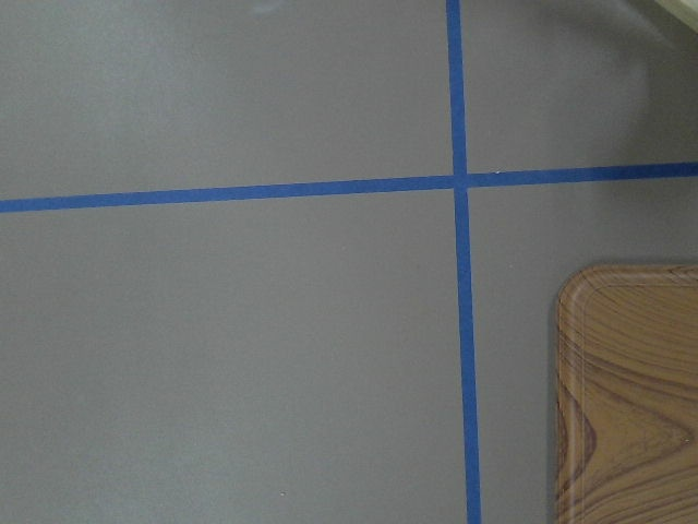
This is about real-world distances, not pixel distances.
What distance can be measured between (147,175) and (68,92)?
0.312ft

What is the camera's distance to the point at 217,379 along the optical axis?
39.1 centimetres

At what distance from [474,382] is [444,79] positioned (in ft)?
0.735

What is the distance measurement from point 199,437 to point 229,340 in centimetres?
7.9

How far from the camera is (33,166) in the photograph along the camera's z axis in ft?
1.336

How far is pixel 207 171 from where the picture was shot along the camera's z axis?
1.288 feet

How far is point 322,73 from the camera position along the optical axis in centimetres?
38.3

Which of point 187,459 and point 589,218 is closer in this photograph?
point 589,218

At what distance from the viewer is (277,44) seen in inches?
15.25

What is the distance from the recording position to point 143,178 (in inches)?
15.66

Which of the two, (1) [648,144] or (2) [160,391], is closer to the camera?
(1) [648,144]

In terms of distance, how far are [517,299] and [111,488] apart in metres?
0.347

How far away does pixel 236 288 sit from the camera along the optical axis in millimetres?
390

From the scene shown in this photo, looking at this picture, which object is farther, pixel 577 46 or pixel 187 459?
pixel 187 459

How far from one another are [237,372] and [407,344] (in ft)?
0.433

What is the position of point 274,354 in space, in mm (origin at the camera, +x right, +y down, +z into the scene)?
(-57, 69, 386)

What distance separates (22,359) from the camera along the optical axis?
409 millimetres

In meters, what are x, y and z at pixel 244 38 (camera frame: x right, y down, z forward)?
(-0.080, -0.174, 0.390)

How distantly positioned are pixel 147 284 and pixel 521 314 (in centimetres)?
28.5

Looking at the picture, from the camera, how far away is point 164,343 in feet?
1.297

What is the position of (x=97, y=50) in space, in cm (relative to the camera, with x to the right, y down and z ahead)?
(-20.0, -17.0, 40.1)
